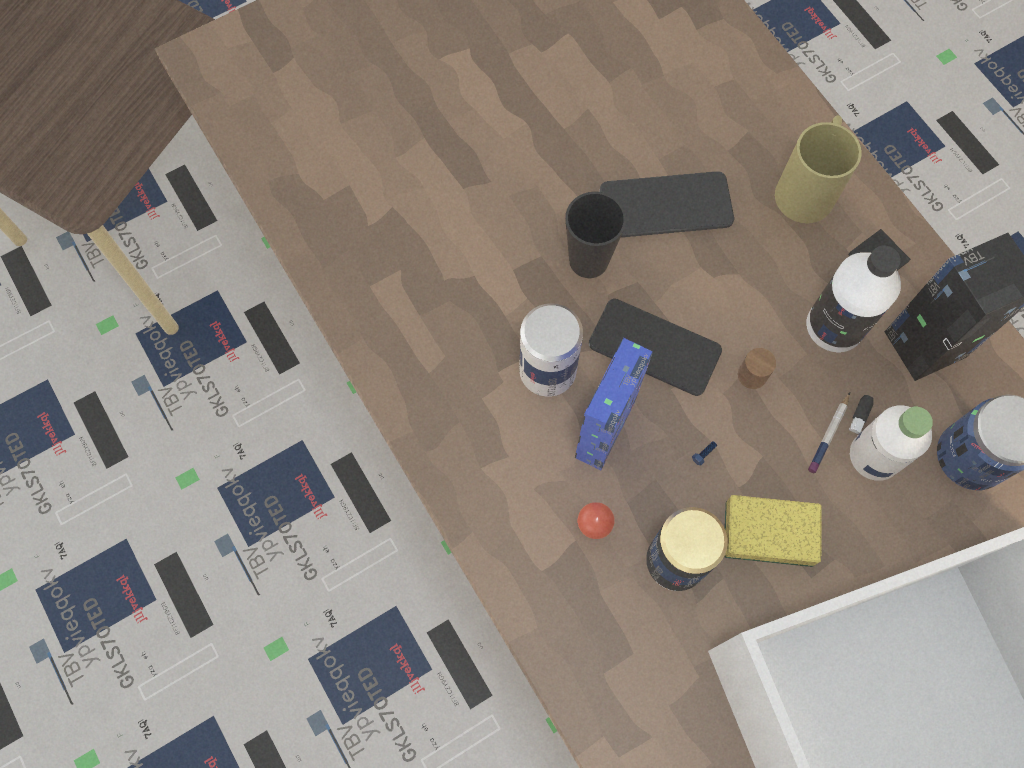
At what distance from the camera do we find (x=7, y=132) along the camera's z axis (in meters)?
1.719

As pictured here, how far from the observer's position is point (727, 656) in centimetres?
105.0

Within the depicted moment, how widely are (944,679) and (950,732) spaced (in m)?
0.053

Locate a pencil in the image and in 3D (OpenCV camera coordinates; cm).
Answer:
(829, 435), at (35.7, 5.8, 119.9)

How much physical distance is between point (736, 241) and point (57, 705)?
1.418m

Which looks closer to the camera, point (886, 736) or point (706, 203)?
point (886, 736)

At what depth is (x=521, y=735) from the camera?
1851mm

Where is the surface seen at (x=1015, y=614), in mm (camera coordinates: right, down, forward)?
(506, 231, 1070)

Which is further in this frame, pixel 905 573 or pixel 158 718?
pixel 158 718

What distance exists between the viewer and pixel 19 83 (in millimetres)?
1750

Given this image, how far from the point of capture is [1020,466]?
1.101 metres

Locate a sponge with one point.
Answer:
(773,530)

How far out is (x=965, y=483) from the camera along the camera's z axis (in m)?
1.171

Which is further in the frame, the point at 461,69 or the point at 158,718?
the point at 158,718

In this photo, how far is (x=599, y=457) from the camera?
1151mm

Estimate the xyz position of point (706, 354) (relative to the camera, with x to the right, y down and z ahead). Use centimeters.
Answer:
(22.5, -3.4, 123.2)

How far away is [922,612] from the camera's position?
1.140m

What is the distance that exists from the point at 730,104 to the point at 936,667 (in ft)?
2.344

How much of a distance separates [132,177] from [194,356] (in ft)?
1.553
